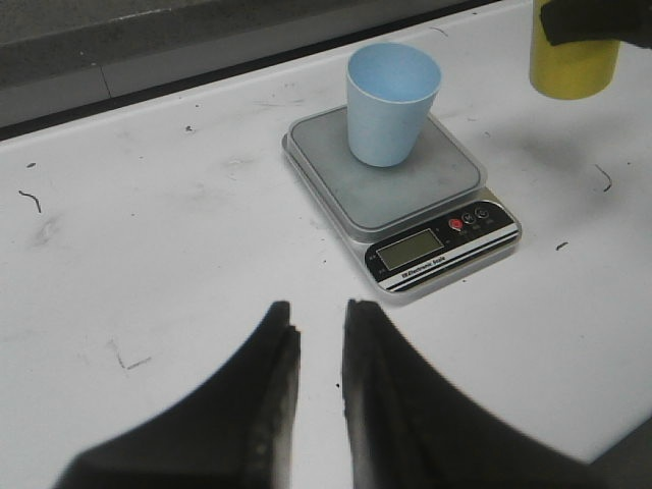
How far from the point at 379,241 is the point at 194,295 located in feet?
0.509

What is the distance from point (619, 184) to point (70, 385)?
1.684 feet

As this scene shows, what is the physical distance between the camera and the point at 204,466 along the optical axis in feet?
0.189

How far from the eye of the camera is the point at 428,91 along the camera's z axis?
40.0 cm

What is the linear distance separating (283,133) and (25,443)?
1.109ft

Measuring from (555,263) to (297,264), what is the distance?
22.4 centimetres

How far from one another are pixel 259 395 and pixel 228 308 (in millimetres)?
324

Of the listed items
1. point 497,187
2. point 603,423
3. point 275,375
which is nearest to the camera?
point 275,375

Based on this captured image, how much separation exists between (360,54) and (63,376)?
32.6 centimetres

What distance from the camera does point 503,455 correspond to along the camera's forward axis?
0.064 m

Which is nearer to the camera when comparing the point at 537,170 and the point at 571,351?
the point at 571,351

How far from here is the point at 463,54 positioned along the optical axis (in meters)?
0.622

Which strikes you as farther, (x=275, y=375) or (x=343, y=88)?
(x=343, y=88)

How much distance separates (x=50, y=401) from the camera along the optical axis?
34.0 cm

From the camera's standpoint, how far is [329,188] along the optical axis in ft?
1.396

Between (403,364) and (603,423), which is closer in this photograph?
(403,364)

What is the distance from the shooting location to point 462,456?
0.063 metres

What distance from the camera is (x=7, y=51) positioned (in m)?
0.425

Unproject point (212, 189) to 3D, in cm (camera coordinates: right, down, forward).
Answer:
(-10.6, -3.0, 46.4)

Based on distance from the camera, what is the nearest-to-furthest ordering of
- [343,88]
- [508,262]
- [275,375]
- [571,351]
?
[275,375]
[571,351]
[508,262]
[343,88]

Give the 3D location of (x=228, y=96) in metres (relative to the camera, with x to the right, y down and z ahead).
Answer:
(-0.107, -0.137, 0.547)

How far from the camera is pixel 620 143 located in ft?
1.764

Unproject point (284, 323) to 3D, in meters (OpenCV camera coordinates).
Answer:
(-0.009, 0.022, 0.109)
